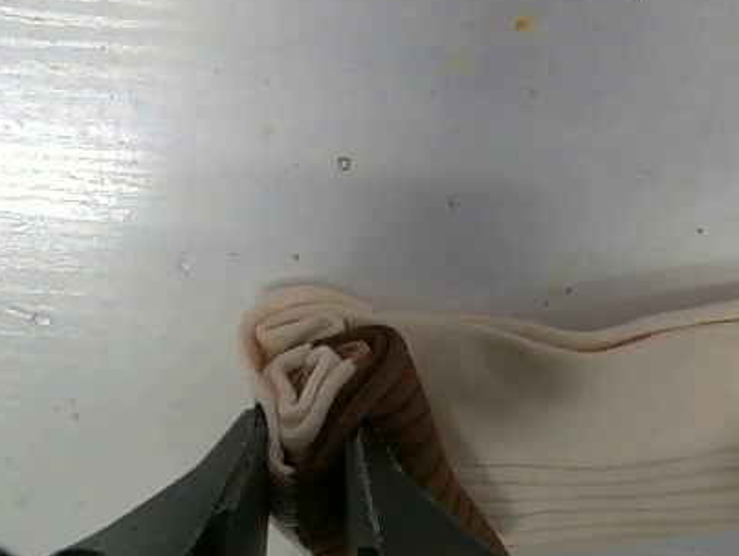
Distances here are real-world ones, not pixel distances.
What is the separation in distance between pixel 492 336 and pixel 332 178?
52 mm

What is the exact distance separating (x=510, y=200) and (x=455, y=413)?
53 millimetres

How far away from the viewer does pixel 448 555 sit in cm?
7.6

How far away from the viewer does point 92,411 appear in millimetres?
168

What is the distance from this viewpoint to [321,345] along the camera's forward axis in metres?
0.149

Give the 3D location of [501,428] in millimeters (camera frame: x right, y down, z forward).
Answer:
(33, 38, 179)

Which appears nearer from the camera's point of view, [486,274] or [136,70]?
[136,70]

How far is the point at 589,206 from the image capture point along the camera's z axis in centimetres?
16.2

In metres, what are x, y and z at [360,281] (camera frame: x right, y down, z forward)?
(-0.002, 0.001, 0.162)

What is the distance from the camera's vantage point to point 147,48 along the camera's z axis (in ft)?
0.447

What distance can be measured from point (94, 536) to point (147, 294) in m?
0.082

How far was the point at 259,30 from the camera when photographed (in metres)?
0.138

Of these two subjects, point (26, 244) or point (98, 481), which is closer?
point (26, 244)

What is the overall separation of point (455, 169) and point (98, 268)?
0.260ft

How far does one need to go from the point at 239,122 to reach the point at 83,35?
0.032 meters

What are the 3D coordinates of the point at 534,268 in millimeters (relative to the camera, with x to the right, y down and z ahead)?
(38, -2, 167)

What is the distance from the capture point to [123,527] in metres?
0.083

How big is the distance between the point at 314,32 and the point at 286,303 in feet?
0.182

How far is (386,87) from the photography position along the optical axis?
14.5 cm

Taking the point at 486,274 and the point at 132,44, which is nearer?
the point at 132,44

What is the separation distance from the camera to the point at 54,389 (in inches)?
6.45
